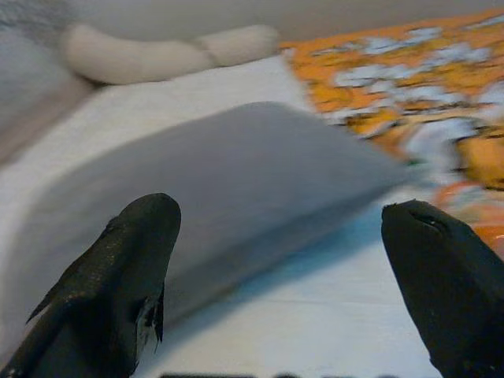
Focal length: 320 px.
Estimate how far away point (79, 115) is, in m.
0.96
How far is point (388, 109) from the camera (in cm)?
63.4
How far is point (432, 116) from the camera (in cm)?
47.7
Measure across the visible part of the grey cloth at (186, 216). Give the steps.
Actual size: about 19.2 cm
Edges: (142, 138), (226, 288)
Size in the image = sqrt((226 - 142)^2 + (288 - 138)^2) = 172 px
